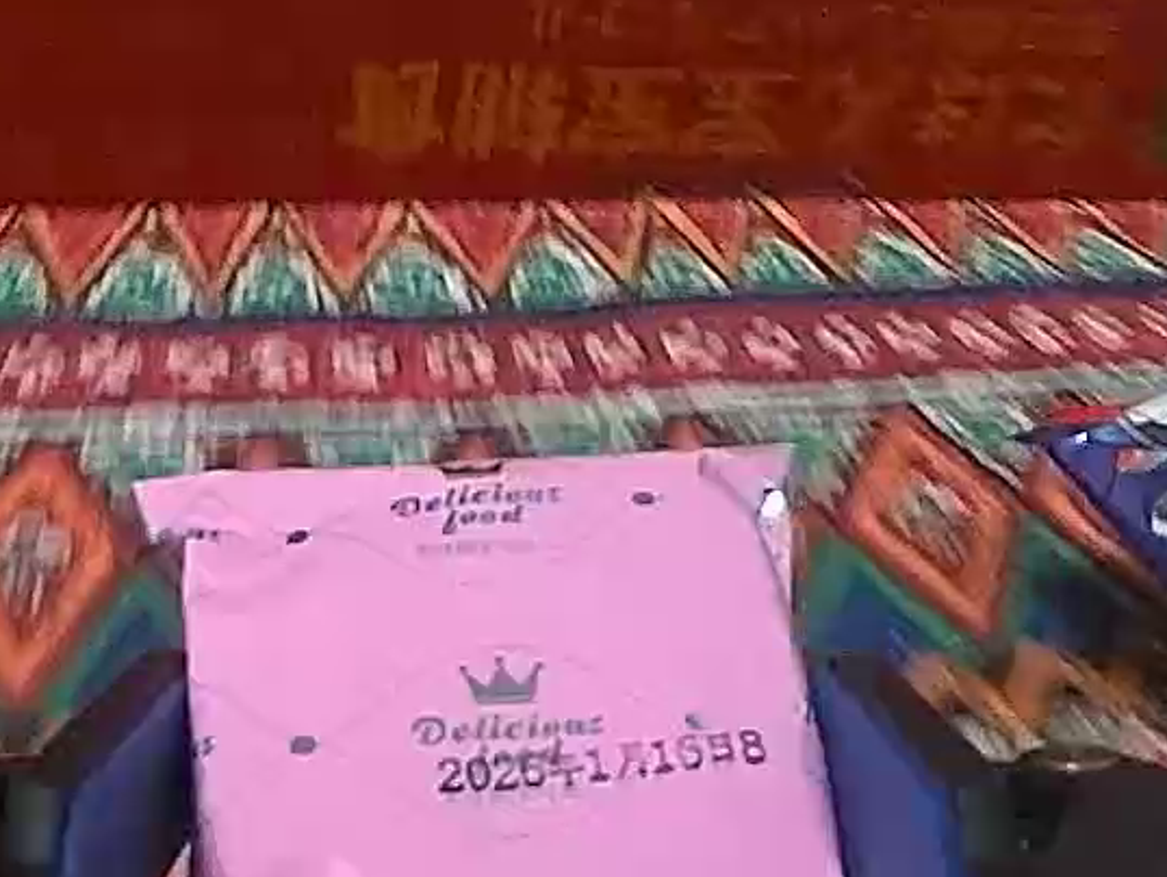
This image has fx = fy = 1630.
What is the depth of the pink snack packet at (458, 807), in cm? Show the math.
Actual size: about 5.3 cm
Opposite edges: (194, 820), (829, 789)
Apparent size = sqrt((829 - 194)^2 + (820 - 789)^2) = 636 px
Distance from the camera = focal length * actual size / apparent size = 1630 * 5.3 / 636 = 13.6 cm
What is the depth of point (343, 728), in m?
0.132
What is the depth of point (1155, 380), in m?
0.291
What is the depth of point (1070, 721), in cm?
22.6
